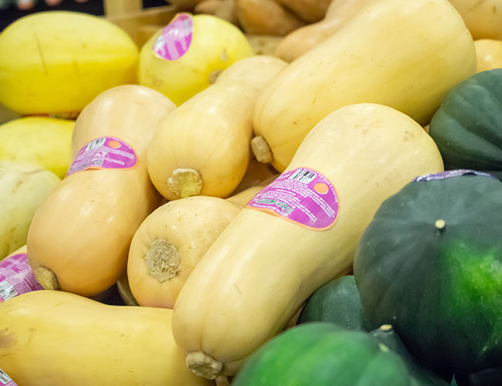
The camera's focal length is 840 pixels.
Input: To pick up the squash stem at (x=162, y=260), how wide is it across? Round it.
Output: Around 3 centimeters across.
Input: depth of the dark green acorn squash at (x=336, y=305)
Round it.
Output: Estimated at 60 centimeters.
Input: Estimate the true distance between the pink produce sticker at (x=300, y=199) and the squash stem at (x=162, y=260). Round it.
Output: I'd say 13 centimeters.
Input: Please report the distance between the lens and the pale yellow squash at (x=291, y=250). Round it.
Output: Close to 61 centimeters.
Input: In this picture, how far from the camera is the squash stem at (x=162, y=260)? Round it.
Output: It's roughly 68 centimeters from the lens.
